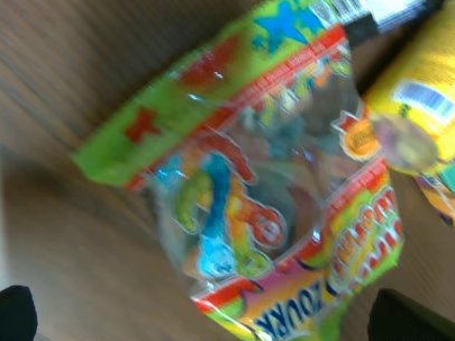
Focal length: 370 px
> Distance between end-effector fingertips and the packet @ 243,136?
9.0 cm
